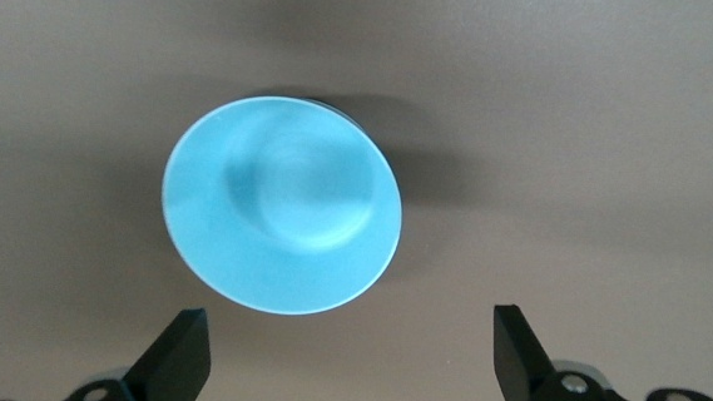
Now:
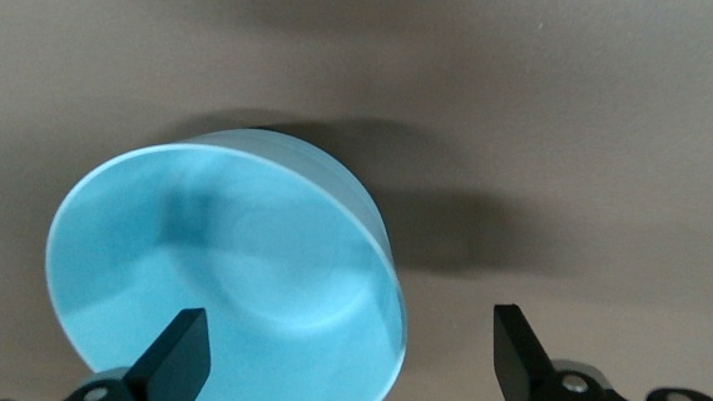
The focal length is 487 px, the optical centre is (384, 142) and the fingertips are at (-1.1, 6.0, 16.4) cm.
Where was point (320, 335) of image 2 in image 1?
[329, 251]
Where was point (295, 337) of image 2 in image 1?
[313, 252]
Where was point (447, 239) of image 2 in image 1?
[425, 182]
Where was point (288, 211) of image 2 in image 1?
[316, 157]
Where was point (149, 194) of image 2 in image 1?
[220, 144]
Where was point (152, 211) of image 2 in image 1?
[221, 155]
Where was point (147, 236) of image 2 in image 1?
[215, 173]
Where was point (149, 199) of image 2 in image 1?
[220, 148]
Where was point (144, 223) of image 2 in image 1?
[215, 165]
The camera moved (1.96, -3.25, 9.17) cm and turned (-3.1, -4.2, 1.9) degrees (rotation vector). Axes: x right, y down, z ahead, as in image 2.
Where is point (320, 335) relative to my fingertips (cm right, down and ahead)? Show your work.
Match in image 1: (329, 251)
Lens distortion: small
With the camera's turn undone = (329, 251) rotated by (3.1, 4.2, -1.9) degrees = (368, 224)
Parallax in y = 224 - 335 = -111 px
Pixels from centre = 224 - 142 = 82 px
Depth = (focal length · move down - pixels from centre · move ahead) / parallax = (487 · (-3.25) - 82 · 9.17) / (-111) = (-1582.75 - 751.94) / (-111) = -2334.69 / (-111) = 21.0 cm
Right of the camera = (x - centre x) · depth / focal length = (320 - 384) · 21.0 / 487 = -2.8 cm
Down from the camera = (y - centre y) · depth / focal length = (335 - 142) · 21.0 / 487 = 8.3 cm
Offset = (right, down, depth) - fingertips = (-2.8, 8.3, 21.0) - (-1.1, 6.0, 16.4) = (-1.7, 2.3, 4.6) cm
Between the fingers? no
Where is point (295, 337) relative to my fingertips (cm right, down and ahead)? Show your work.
Match in image 1: (313, 252)
Lens distortion: small
With the camera's turn undone = (313, 252) rotated by (3.1, 4.2, -1.9) degrees = (353, 226)
Parallax in y = 226 - 337 = -111 px
Pixels from centre = 226 - 142 = 84 px
Depth = (focal length · move down - pixels from centre · move ahead) / parallax = (487 · (-3.25) - 84 · 9.17) / (-111) = (-1582.75 - 770.28) / (-111) = -2353.03 / (-111) = 21.2 cm
Right of the camera = (x - centre x) · depth / focal length = (295 - 384) · 21.2 / 487 = -3.9 cm
Down from the camera = (y - centre y) · depth / focal length = (337 - 142) · 21.2 / 487 = 8.5 cm
Offset = (right, down, depth) - fingertips = (-3.9, 8.5, 21.2) - (-1.1, 6.0, 16.4) = (-2.8, 2.5, 4.8) cm
Between the fingers? no
